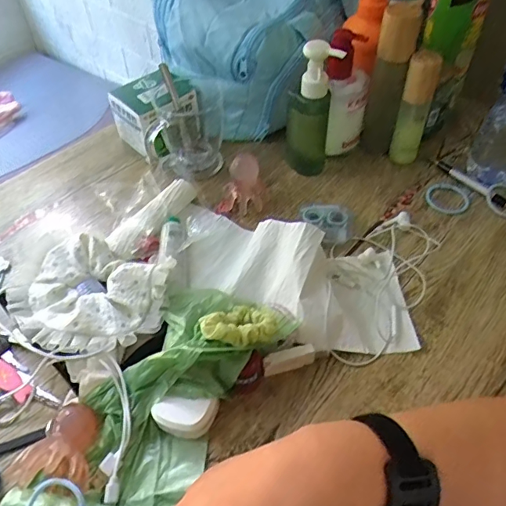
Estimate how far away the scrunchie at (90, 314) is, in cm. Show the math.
Edges: (5, 292), (165, 292)
Real size: about 15.0 cm
Size in pixels = 165 - 5 = 160 px
Focal length: about 480 px
Depth = focal length * real size / size in pixels = 480 * 15.0 / 160 = 45.0 cm
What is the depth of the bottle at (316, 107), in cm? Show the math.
Edges: (325, 40), (298, 173)
Real size: about 15.6 cm
Size in pixels = sqrt((325 - 298)^2 + (173 - 40)^2) = 136 px
Depth = focal length * real size / size in pixels = 480 * 15.6 / 136 = 55.1 cm
